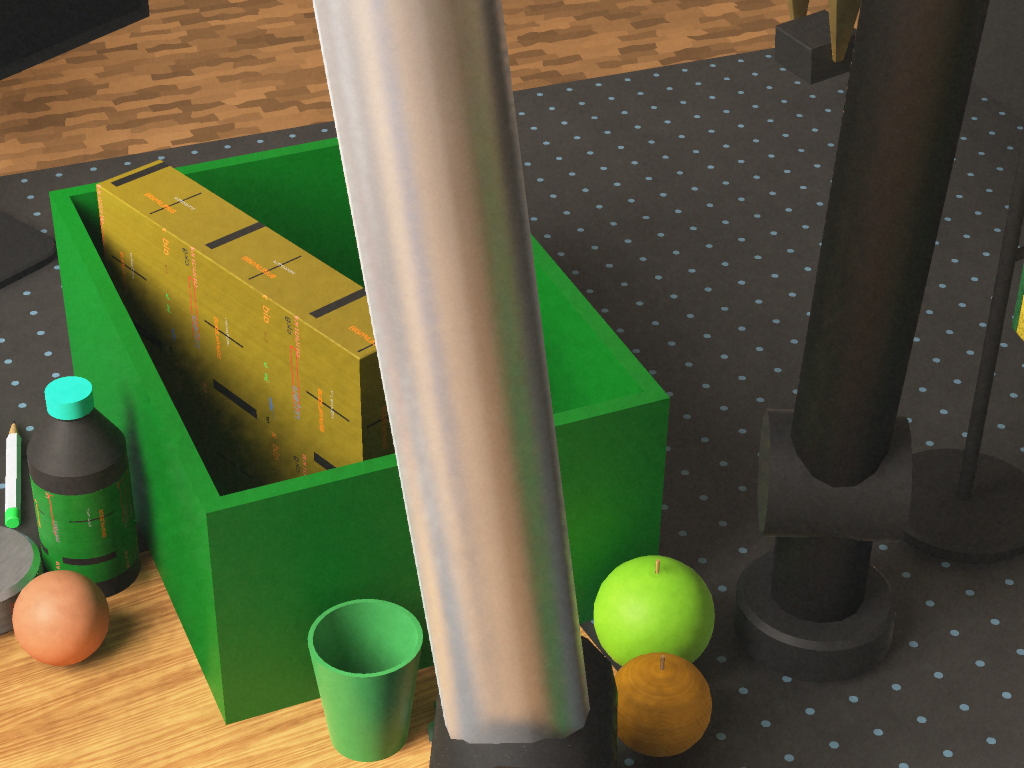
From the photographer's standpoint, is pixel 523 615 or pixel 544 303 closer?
pixel 523 615

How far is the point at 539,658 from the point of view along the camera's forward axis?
1013 mm

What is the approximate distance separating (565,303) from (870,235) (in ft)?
1.075

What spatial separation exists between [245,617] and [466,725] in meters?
0.216

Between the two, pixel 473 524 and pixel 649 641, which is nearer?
pixel 473 524

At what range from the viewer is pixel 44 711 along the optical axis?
125.6 centimetres

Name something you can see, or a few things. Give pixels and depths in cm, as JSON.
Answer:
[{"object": "cup", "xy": [371, 699], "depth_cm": 118.4}, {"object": "box", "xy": [244, 332], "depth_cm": 132.9}]

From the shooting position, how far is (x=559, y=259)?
1.707 meters

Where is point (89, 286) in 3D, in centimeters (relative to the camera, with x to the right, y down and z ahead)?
(-29.0, -6.7, 136.9)

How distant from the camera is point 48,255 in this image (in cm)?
168.4

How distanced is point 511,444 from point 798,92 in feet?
3.661

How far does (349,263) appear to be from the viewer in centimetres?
157.5

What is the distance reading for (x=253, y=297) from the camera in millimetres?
1301

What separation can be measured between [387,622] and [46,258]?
1.996 feet

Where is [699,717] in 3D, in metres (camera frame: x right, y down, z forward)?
(0.113, 0.202, 1.207)

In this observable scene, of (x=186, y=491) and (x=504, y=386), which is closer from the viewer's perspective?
(x=504, y=386)

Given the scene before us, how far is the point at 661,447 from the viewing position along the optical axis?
127.1cm

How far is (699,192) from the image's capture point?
1.805 meters
